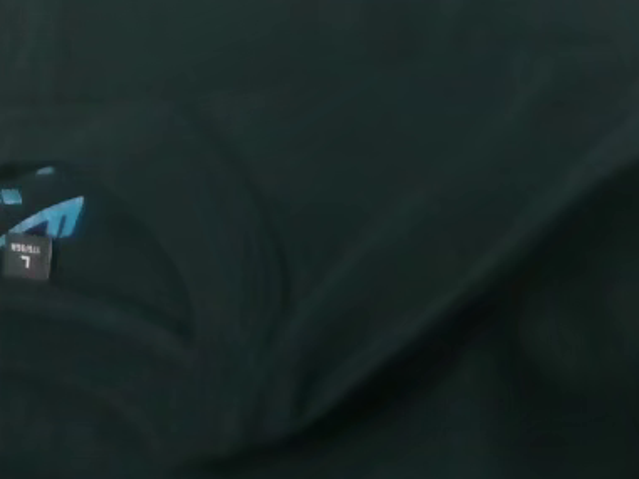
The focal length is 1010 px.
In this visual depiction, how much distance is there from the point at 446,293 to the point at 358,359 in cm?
2.9

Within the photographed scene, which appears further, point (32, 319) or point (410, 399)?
point (32, 319)

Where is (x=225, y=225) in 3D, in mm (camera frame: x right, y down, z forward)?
(-28, -4, 304)

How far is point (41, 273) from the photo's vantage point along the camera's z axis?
0.331 meters

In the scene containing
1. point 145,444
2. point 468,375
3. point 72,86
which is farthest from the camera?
point 72,86

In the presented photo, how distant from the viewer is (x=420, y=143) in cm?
28.2

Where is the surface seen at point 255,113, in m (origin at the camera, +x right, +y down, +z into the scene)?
(-0.019, -0.039, 0.316)

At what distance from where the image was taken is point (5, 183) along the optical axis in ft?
1.169

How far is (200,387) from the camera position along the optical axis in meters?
0.284

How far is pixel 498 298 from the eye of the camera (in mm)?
251

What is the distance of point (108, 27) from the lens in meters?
0.364

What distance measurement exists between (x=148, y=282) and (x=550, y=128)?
127mm

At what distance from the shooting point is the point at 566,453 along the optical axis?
0.229 m

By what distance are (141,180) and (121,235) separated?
0.75 inches

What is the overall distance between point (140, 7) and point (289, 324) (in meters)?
0.142

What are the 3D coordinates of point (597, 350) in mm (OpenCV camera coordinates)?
(65, 26, 234)

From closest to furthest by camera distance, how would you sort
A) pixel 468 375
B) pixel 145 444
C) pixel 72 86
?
1. pixel 468 375
2. pixel 145 444
3. pixel 72 86

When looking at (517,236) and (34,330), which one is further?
(34,330)

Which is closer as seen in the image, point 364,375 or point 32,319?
point 364,375

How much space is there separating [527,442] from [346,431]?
0.048m

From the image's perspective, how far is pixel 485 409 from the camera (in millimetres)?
242

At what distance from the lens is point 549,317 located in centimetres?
24.3

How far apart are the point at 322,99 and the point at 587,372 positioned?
0.393ft
